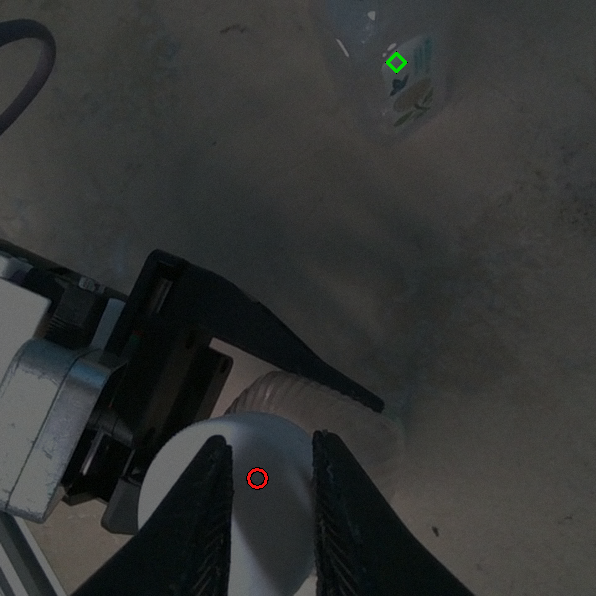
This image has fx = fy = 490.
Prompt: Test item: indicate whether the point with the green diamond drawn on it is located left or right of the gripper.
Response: right

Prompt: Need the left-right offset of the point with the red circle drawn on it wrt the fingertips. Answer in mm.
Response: 3 millimeters to the left

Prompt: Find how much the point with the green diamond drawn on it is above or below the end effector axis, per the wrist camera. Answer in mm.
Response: 64 millimeters up

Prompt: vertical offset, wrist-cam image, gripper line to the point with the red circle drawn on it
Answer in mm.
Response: 5 millimeters down

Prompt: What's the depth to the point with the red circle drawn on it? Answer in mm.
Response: ~98 millimeters

